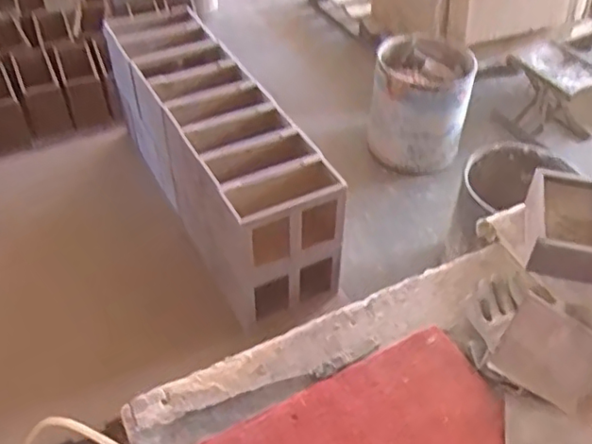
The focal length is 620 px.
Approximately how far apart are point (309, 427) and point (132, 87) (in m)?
1.354

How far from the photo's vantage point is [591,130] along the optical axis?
2.578 metres

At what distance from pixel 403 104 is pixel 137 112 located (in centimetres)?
91.8

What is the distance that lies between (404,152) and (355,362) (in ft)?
5.165

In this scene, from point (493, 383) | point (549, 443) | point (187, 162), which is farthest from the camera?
point (187, 162)

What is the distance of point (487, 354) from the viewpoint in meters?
0.796

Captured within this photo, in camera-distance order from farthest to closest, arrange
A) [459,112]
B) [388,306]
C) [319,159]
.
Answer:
[459,112], [319,159], [388,306]

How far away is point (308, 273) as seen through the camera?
5.196ft

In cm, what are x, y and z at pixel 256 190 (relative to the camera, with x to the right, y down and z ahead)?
(-9.2, -7.4, 145.8)

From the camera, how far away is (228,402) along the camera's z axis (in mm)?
772

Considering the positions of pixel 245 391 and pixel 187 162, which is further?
pixel 187 162

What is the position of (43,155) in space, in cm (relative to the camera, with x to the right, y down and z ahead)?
(-84.9, -22.5, 215.8)

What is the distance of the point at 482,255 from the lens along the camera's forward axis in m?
0.974

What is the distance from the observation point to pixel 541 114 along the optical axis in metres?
2.336

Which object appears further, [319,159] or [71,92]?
[71,92]

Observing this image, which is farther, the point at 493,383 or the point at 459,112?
the point at 459,112

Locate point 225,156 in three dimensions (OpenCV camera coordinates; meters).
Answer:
(-0.175, -0.163, 1.557)

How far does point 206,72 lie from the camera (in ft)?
5.991

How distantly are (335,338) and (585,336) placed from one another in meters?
0.331

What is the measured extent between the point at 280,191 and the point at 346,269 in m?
0.615

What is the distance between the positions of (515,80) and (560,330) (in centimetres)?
209.1

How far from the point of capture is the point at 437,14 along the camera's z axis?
239.7cm

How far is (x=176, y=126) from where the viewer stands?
1658mm
